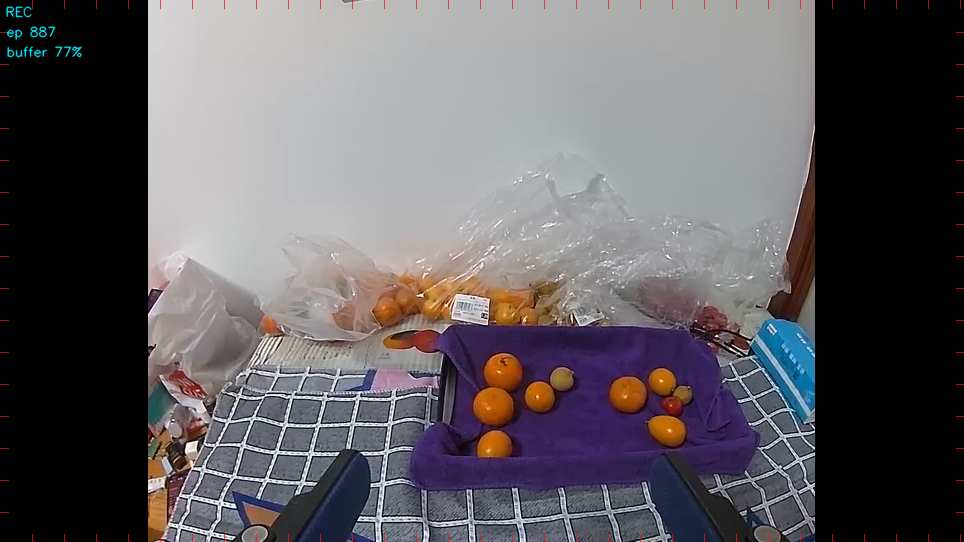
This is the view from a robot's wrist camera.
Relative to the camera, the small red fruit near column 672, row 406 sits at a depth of 37.2cm.
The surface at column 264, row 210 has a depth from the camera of 56.4cm.
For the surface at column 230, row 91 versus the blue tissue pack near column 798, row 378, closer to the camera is the blue tissue pack near column 798, row 378.
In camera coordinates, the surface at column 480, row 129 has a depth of 53.5cm.
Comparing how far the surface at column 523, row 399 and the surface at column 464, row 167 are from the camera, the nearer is the surface at column 523, row 399.
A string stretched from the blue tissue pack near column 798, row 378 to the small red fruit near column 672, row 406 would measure 20.1cm.
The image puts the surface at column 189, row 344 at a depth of 46.6cm.
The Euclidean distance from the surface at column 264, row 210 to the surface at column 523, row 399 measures 49.7cm.
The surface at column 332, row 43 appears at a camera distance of 46.2cm.
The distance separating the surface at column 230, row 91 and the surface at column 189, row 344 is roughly 39.2cm.
